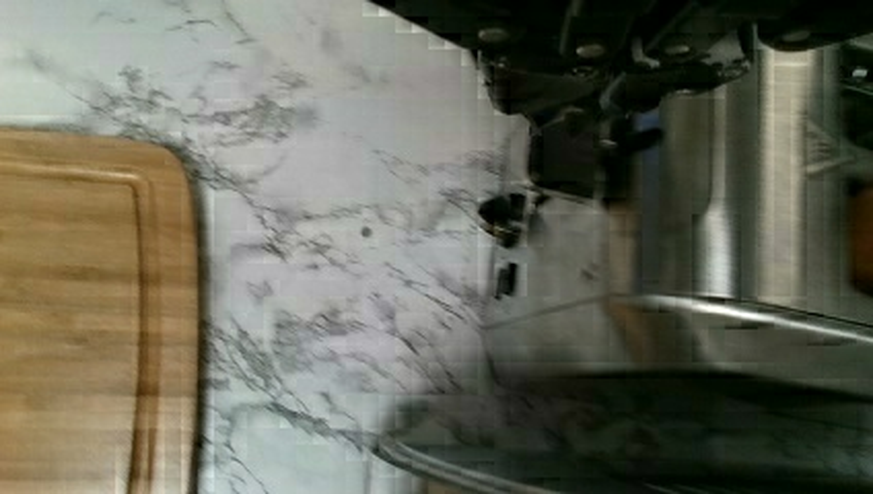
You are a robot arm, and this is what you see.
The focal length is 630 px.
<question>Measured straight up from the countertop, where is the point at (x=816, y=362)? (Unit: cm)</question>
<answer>18.2 centimeters.</answer>
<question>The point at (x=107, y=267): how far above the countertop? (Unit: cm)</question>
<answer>1.9 centimeters.</answer>
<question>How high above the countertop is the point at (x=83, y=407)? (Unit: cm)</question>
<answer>2.0 centimeters.</answer>
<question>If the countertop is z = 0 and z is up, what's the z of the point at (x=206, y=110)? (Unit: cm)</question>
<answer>0.0 centimeters.</answer>
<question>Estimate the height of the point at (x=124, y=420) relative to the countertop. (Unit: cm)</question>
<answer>2.0 centimeters.</answer>
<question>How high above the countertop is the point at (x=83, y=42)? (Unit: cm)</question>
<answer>0.0 centimeters.</answer>
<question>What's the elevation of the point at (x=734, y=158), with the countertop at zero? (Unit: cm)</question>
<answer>17.9 centimeters.</answer>
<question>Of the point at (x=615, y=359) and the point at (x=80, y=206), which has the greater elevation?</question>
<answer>The point at (x=615, y=359).</answer>
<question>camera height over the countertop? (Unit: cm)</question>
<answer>34.6 centimeters.</answer>
